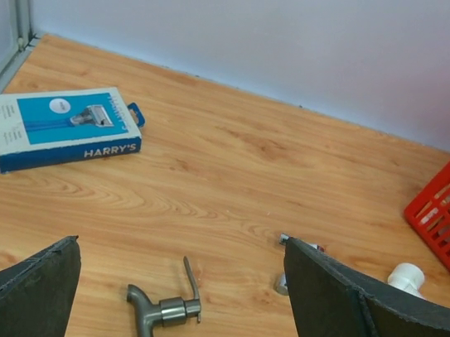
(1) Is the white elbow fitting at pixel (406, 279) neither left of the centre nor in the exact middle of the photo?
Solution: Yes
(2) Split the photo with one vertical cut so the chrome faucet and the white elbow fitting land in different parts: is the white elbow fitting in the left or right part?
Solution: Right
